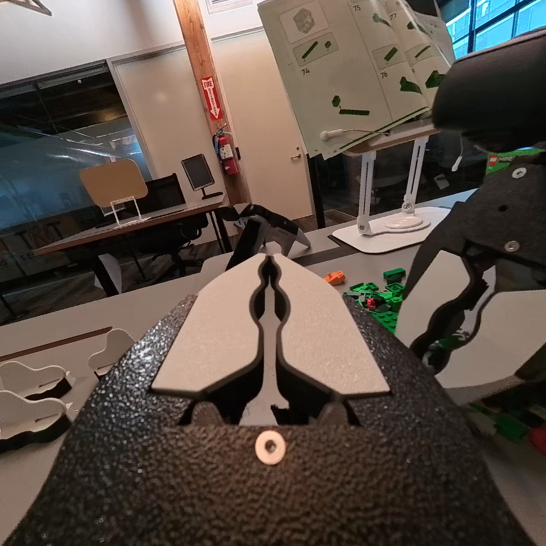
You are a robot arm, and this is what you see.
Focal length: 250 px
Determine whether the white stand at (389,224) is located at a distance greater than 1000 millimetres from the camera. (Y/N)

N

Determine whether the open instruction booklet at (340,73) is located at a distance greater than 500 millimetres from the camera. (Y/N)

N

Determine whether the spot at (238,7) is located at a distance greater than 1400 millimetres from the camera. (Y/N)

Y

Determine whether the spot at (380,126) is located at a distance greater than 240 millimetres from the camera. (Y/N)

Y

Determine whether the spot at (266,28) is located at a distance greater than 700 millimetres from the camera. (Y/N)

N

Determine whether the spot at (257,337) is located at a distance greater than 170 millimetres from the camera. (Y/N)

N

